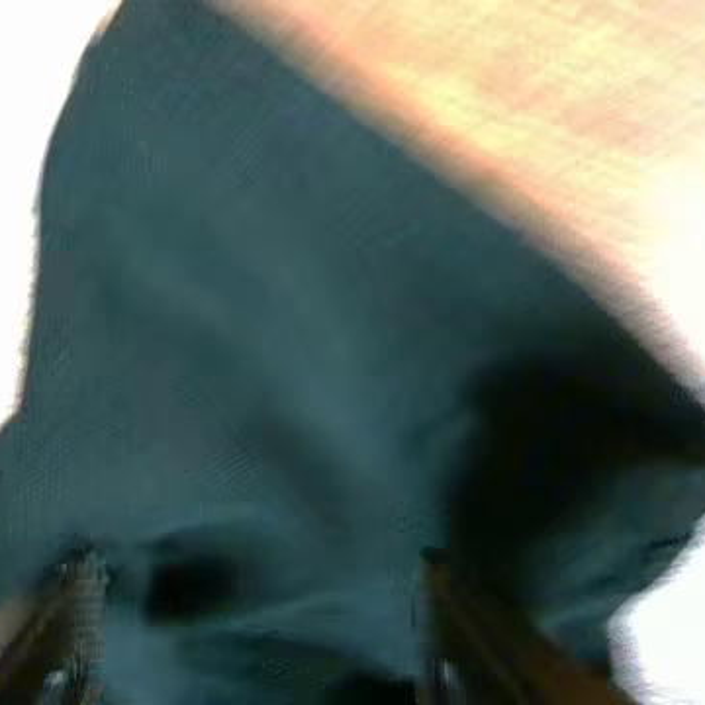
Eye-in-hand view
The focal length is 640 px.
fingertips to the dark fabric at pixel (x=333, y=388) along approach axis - 0.049 meters
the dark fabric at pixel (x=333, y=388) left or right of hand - right
